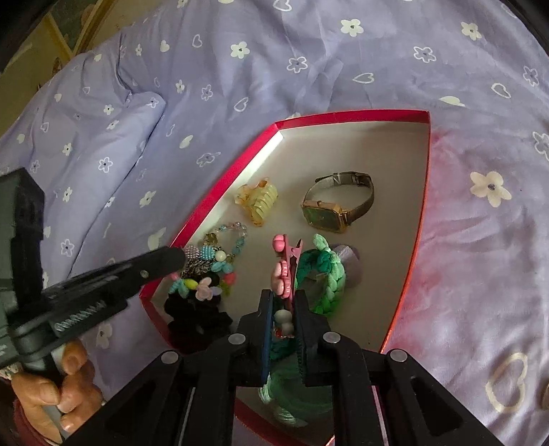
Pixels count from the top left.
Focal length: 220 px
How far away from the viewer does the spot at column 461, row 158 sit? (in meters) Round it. I'd say 0.14m.
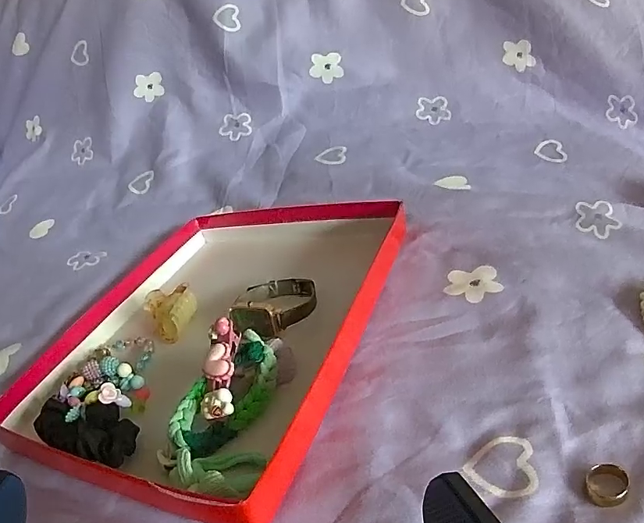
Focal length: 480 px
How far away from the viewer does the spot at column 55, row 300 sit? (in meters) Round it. I'd say 0.40m.
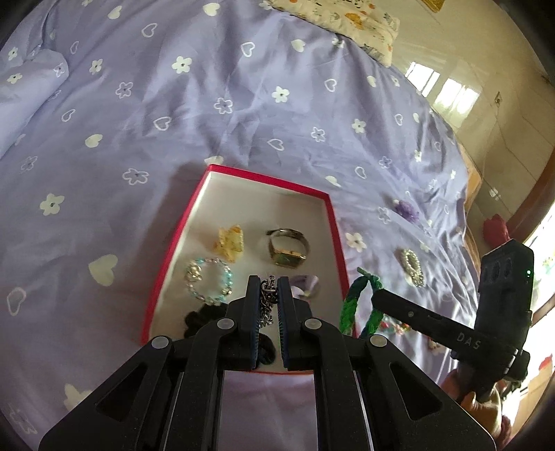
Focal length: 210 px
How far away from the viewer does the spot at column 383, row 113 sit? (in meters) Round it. I'd say 0.49m.
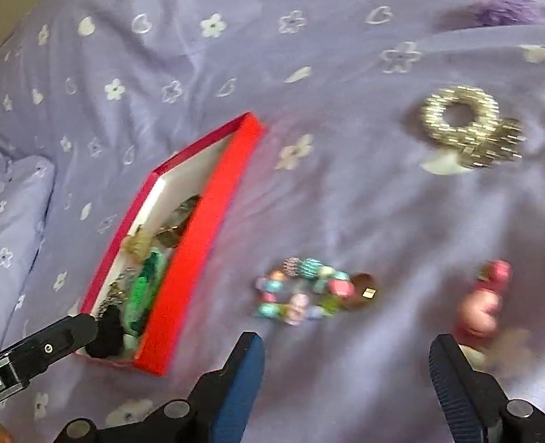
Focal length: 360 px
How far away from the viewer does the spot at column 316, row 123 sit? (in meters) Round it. I'd say 0.34m.
